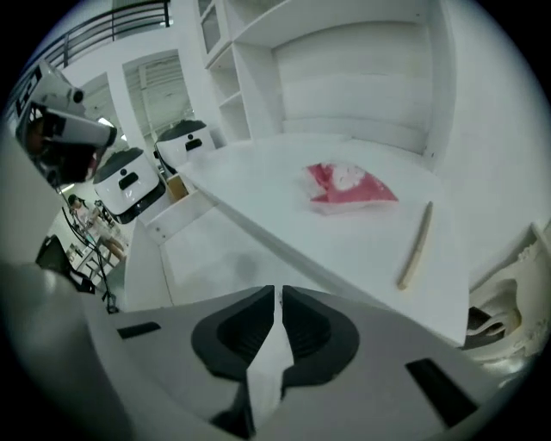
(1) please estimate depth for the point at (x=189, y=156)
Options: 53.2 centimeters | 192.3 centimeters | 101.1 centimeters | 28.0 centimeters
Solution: 101.1 centimeters
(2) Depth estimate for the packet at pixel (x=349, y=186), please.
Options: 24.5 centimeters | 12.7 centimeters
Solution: 12.7 centimeters
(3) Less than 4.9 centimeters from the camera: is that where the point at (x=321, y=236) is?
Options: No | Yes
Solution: No
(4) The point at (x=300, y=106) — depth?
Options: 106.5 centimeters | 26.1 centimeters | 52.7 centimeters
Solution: 52.7 centimeters
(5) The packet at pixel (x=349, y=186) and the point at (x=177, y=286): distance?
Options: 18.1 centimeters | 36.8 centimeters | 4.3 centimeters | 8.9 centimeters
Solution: 36.8 centimeters
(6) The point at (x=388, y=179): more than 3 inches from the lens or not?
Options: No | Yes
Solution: Yes
